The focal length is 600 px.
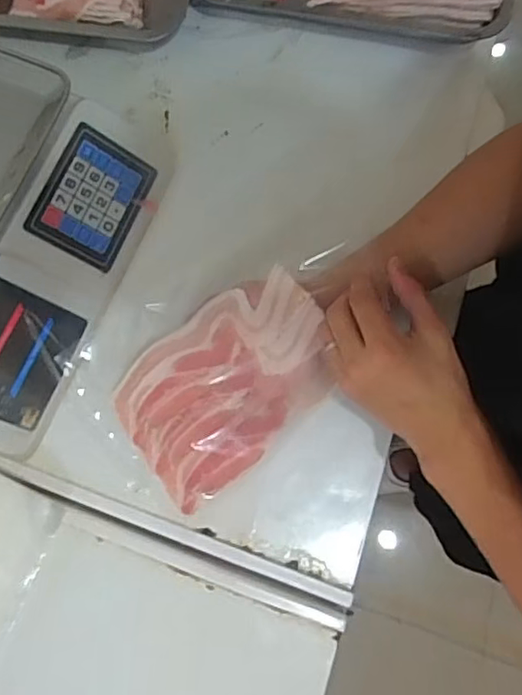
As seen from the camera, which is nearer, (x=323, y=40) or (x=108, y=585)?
(x=108, y=585)

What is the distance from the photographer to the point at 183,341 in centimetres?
54.2

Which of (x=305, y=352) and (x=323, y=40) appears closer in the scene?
(x=305, y=352)

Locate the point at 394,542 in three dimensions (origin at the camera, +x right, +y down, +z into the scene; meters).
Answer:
(0.297, 0.423, 1.437)

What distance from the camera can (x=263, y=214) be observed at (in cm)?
57.5

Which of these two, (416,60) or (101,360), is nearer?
(101,360)

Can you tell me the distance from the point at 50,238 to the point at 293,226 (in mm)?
230

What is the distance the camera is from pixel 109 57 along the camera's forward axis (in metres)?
0.63

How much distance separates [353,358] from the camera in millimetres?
442

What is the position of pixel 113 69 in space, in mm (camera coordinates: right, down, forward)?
(-167, -316, 630)

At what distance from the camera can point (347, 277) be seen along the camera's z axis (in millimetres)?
506

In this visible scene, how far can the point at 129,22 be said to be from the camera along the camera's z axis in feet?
2.02

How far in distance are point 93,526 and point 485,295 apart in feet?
1.29

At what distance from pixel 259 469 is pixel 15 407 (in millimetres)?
224

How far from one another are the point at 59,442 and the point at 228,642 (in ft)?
0.73

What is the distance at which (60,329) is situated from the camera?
0.55 meters

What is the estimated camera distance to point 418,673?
195.5 centimetres

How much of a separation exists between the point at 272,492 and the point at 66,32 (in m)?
0.53

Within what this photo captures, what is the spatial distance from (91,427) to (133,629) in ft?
0.56

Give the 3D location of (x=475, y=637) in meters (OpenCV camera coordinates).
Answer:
(0.481, 0.637, 1.478)

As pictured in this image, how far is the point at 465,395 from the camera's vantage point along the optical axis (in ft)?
1.47
